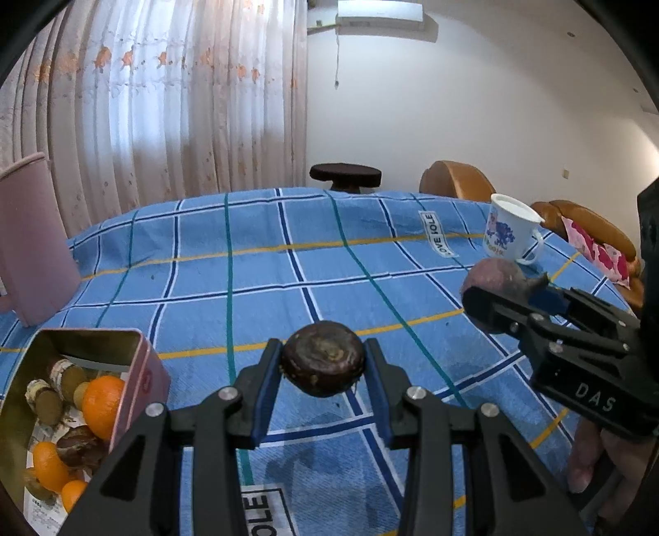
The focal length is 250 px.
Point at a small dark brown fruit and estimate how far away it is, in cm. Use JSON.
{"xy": [323, 354], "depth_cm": 10.4}
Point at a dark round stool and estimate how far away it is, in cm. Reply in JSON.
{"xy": [346, 177], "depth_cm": 185.5}
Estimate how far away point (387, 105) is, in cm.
189.8
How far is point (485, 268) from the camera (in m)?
0.129
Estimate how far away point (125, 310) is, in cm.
21.5
